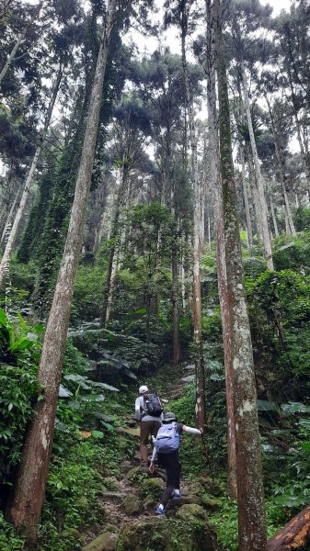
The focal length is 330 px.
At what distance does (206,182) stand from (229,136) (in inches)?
925

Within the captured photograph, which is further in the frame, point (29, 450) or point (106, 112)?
point (106, 112)

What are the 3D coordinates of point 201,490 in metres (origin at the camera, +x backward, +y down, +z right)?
(-5.68, 3.75, 0.81)

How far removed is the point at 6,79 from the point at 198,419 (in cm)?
1618

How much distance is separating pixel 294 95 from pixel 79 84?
1120cm

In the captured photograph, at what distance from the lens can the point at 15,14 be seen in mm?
14234

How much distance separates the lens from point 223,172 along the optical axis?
4781 mm

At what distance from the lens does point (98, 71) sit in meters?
8.08

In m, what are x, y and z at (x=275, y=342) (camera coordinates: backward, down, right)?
(-7.36, 1.52, 2.71)

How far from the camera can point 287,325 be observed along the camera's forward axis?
306 inches

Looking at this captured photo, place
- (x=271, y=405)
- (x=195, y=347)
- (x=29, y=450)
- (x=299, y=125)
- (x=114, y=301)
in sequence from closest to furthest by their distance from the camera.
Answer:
(x=29, y=450) < (x=271, y=405) < (x=195, y=347) < (x=114, y=301) < (x=299, y=125)

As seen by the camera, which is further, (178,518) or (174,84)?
(174,84)

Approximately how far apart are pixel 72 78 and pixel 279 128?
1284 centimetres

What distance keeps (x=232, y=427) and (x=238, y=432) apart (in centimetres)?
250

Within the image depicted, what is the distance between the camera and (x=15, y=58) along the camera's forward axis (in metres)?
14.7

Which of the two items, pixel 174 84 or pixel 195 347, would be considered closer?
pixel 195 347

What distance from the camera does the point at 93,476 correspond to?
5.47 m

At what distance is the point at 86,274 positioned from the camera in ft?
57.6

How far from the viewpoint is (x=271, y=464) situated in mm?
5664

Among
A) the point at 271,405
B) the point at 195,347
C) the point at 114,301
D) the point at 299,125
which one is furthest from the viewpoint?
the point at 299,125

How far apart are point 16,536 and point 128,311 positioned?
31.8 feet

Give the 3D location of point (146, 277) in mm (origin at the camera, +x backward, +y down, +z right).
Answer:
(-12180, 86, -308)

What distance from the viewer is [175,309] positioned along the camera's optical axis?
13.4m
